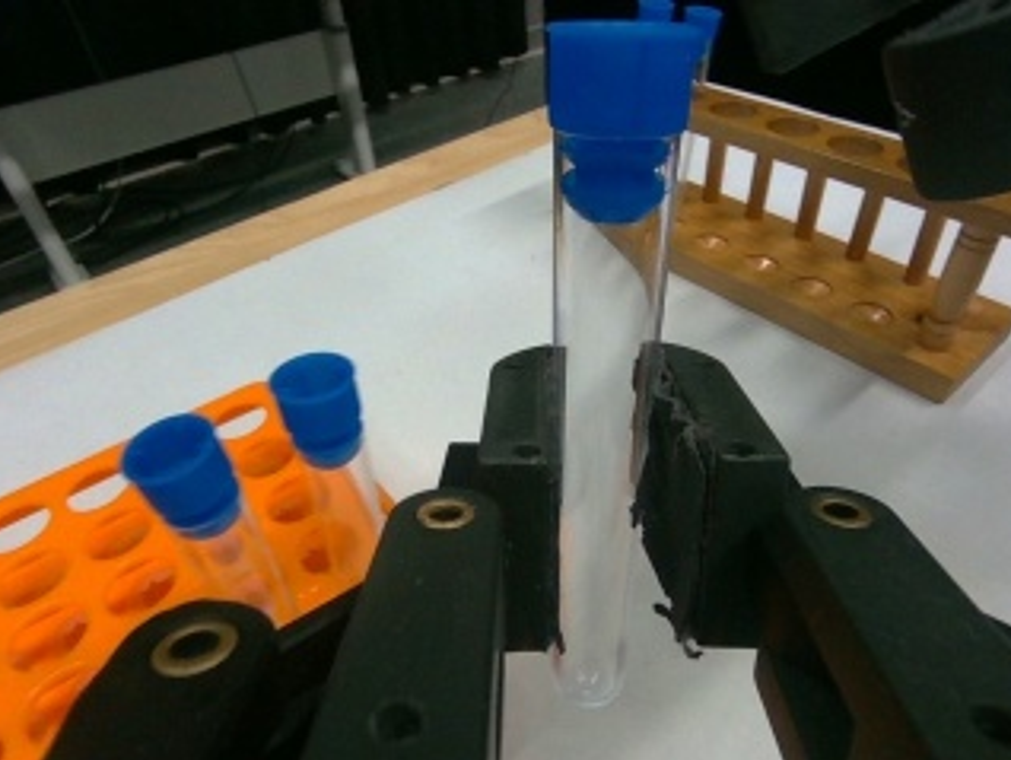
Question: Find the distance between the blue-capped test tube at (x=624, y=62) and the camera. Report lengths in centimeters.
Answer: About 6.1 cm.

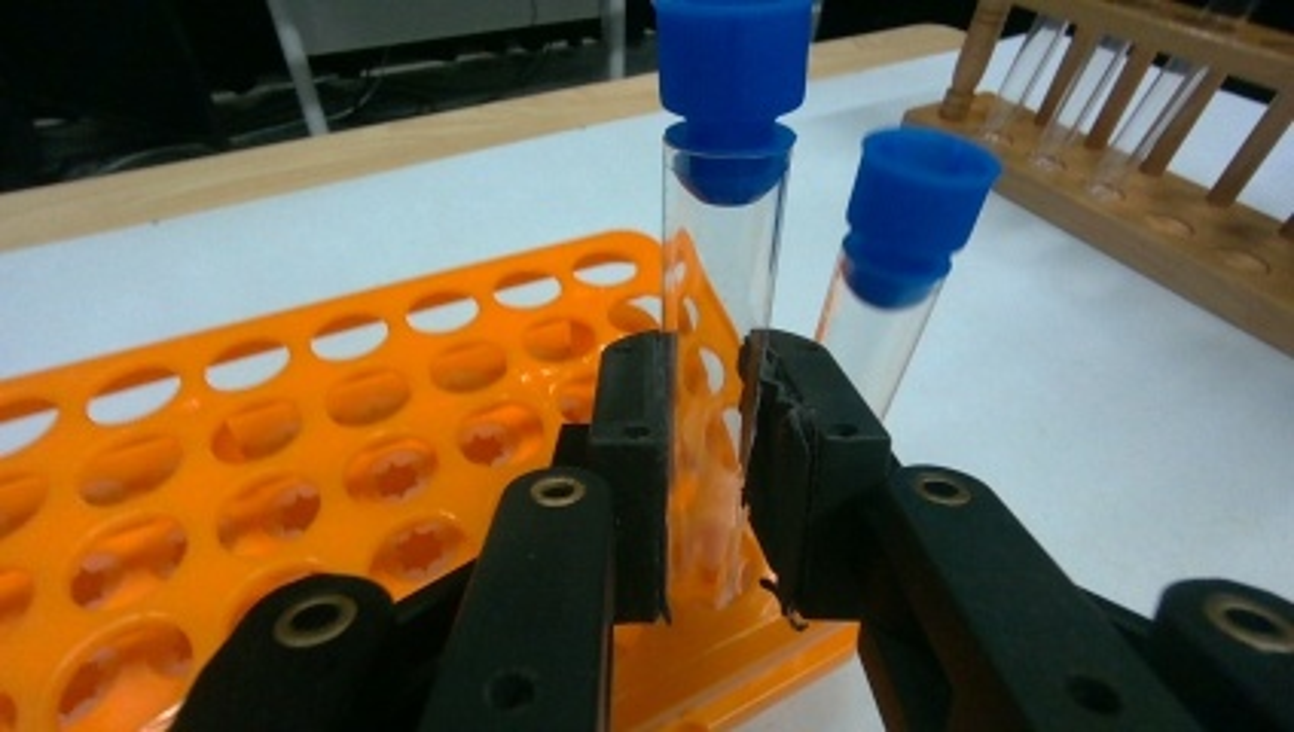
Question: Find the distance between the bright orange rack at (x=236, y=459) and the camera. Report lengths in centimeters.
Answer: About 13.6 cm.

